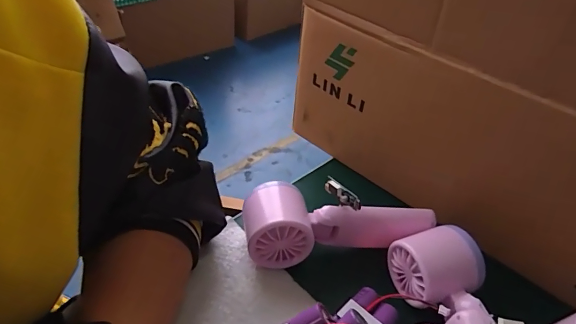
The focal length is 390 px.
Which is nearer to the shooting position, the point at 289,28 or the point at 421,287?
the point at 421,287

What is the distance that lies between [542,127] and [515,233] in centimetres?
10.5

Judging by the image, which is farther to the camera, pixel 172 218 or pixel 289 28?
pixel 289 28

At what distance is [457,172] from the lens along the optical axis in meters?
0.342

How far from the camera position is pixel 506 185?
316 millimetres

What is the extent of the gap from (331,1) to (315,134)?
0.148m

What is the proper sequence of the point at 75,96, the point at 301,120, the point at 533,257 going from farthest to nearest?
the point at 301,120, the point at 533,257, the point at 75,96

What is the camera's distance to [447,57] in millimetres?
294

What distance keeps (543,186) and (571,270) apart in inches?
3.00

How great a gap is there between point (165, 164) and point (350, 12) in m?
0.204

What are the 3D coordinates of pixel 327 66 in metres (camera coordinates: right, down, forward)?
(0.039, -0.095, 0.388)

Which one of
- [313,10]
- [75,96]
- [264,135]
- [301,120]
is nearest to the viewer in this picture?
[75,96]

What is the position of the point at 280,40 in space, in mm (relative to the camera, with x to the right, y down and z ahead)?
(-39, -642, 2069)

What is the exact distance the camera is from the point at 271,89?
6.033ft

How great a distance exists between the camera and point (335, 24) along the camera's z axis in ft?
1.175

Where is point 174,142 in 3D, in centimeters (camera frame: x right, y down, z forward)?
(-7.9, -1.4, 27.0)

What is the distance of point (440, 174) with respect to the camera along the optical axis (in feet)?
1.163

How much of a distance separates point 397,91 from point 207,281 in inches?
8.98

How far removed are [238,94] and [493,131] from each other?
1635 mm

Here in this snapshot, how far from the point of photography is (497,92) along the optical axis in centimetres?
27.9

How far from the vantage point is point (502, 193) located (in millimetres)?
323

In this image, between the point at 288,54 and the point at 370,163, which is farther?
the point at 288,54

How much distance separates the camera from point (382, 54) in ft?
1.098
